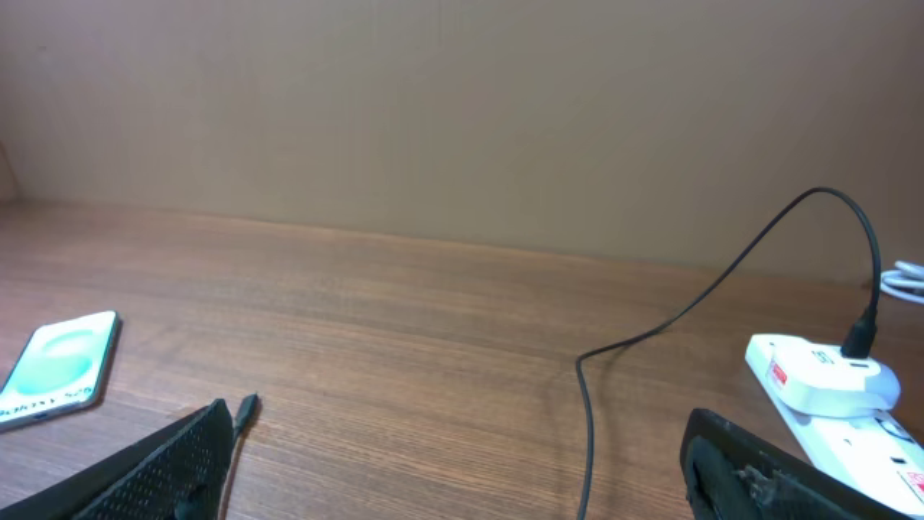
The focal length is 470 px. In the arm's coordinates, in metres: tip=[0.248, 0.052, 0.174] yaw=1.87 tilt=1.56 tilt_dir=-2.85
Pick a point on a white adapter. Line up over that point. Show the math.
White adapter: at (832, 392)
Where the gripper would land: below the image
Error right in the image ≈ 0.247 m
Error up in the image ≈ 0.170 m
Image right, in the arm's axes = (cos(yaw), sin(yaw)) = (cos(1.87), sin(1.87)) = (-0.295, 0.956)
Image up, in the arm's axes = (-sin(yaw), cos(yaw)) = (-0.956, -0.295)
Move = error right × image right + error up × image up = 0.247 × (-0.295, 0.956) + 0.170 × (-0.956, -0.295) = (-0.235, 0.186) m
Goal = tip + move = (0.248, 0.052) + (-0.235, 0.186) = (0.013, 0.238) m
Distance to move = √((-0.235)² + 0.186²) = 0.300 m
Lined up before moving (within 0.02 m)? 0.300 ≥ 0.02, so no
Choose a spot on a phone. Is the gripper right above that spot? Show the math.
Phone: at (55, 380)
Where the gripper would land: below the image
Error right in the image ≈ -0.330 m
Error up in the image ≈ 0.229 m
Image right, in the arm's axes = (cos(yaw), sin(yaw)) = (cos(1.87), sin(1.87)) = (-0.295, 0.956)
Image up, in the arm's axes = (-sin(yaw), cos(yaw)) = (-0.956, -0.295)
Move = error right × image right + error up × image up = -0.330 × (-0.295, 0.956) + 0.229 × (-0.956, -0.295) = (-0.122, -0.383) m
Goal = tip + move = (0.248, 0.052) + (-0.122, -0.383) = (0.126, -0.331) m
Distance to move = √((-0.122)² + (-0.383)²) = 0.402 m
Lined up (within 0.02 m)? 0.402 ≥ 0.02, so no
